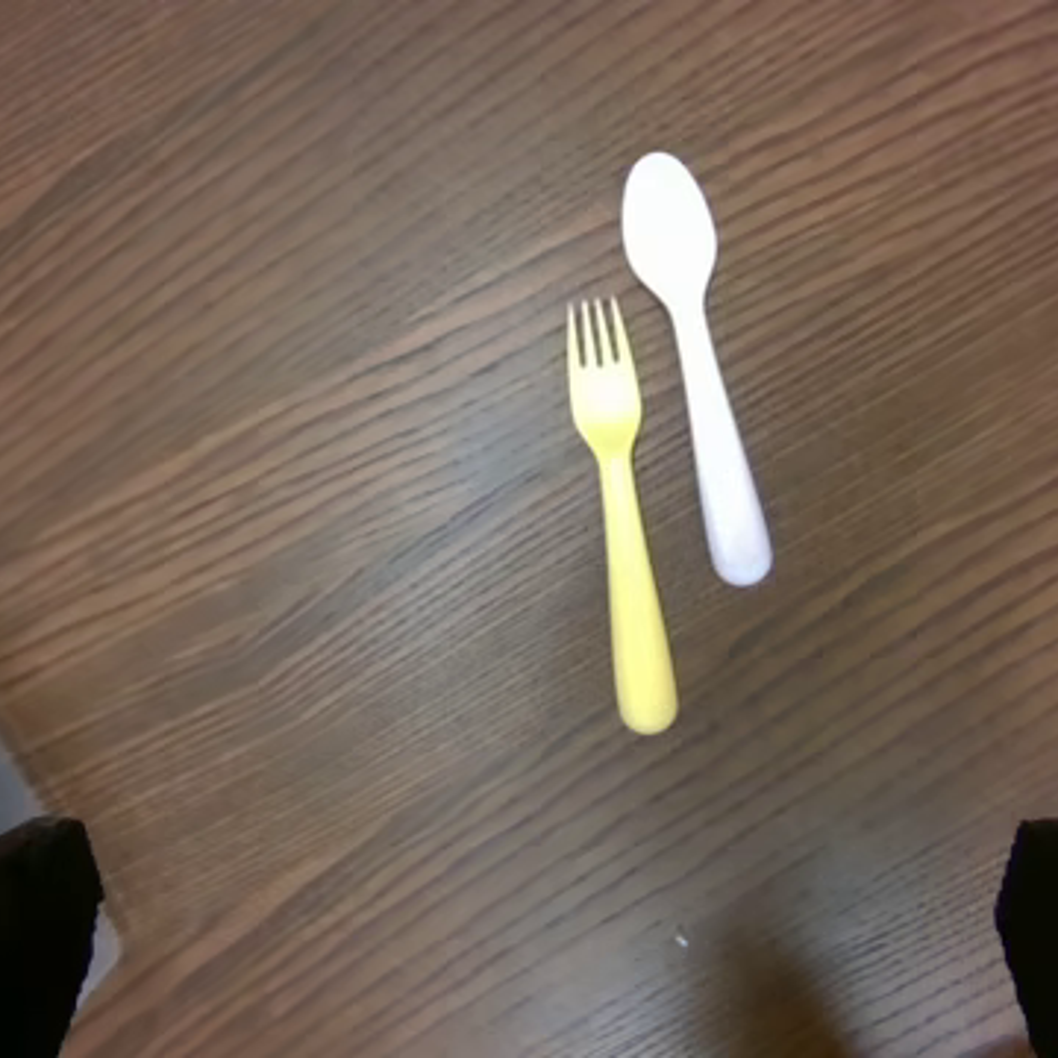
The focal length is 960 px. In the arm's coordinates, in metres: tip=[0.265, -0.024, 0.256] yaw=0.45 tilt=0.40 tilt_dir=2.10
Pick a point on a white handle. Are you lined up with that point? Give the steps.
White handle: pixel (727, 486)
Where the gripper would land: (559, 599)
Error right in the image: about 0.061 m
Error up in the image: about 0.043 m
Image right, in the arm's axes = (cos(yaw), sin(yaw)) = (cos(0.45), sin(0.45)) = (0.900, 0.435)
Image up, in the arm's axes = (-sin(yaw), cos(yaw)) = (-0.435, 0.900)
Move = error right * image right + error up * image up = 0.061 * (0.900, 0.435) + 0.043 * (-0.435, 0.900) = (0.036, 0.065) m
Goal = tip + move = (0.265, -0.024) + (0.036, 0.065) = (0.301, 0.041) m
Distance to move = sqrt(0.036^2 + 0.065^2) = 0.074 m
Lined up (within 0.02 m)? 0.074 >= 0.02, so no
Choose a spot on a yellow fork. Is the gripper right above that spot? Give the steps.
Yellow fork: pixel (603, 380)
Where the gripper would land: (559, 599)
Error right in the image: about 0.015 m
Error up in the image: about 0.083 m
Image right, in the arm's axes = (cos(yaw), sin(yaw)) = (cos(0.45), sin(0.45)) = (0.900, 0.435)
Image up, in the arm's axes = (-sin(yaw), cos(yaw)) = (-0.435, 0.900)
Move = error right * image right + error up * image up = 0.015 * (0.900, 0.435) + 0.083 * (-0.435, 0.900) = (-0.023, 0.081) m
Goal = tip + move = (0.265, -0.024) + (-0.023, 0.081) = (0.242, 0.057) m
Distance to move = sqrt((-0.023)^2 + 0.081^2) = 0.084 m
Lined up (within 0.02 m)? 0.084 >= 0.02, so no
